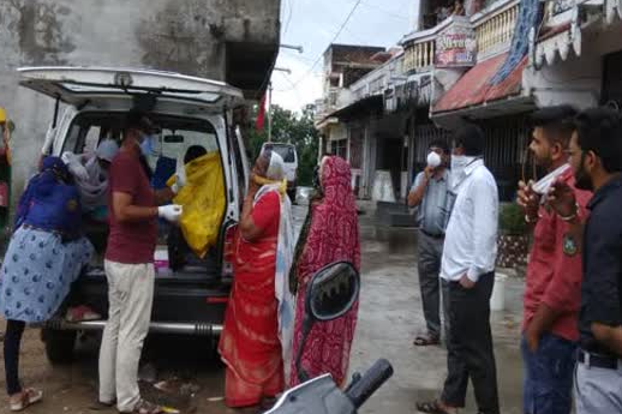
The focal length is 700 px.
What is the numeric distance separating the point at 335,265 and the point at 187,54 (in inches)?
425

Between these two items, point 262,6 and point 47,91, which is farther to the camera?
point 262,6

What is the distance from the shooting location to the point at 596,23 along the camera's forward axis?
21.4 ft

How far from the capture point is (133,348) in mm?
4363

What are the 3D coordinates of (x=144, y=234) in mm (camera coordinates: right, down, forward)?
(-1028, 170, 4317)

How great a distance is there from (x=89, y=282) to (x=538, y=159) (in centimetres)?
313

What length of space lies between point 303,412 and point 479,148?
3.10m

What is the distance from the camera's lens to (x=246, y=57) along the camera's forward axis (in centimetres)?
1350

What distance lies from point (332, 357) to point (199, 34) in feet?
30.5

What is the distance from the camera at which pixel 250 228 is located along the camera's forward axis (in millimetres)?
4264

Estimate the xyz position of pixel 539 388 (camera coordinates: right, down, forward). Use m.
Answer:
(0.95, 0.75, 2.92)

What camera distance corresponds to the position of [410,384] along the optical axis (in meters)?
5.00

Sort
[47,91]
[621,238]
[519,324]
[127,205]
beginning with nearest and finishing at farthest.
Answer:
[621,238], [127,205], [47,91], [519,324]

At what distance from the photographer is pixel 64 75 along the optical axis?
14.7 ft

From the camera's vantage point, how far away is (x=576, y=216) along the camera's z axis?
255 cm

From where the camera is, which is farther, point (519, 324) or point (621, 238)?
point (519, 324)

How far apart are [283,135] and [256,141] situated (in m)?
12.5

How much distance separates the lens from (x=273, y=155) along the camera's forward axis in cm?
448

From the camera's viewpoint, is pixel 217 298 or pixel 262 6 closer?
pixel 217 298

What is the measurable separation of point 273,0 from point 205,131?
705cm

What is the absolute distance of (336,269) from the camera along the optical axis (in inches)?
81.6

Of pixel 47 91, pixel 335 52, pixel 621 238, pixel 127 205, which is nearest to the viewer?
pixel 621 238

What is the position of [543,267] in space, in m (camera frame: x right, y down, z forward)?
(1.02, 0.26, 3.06)
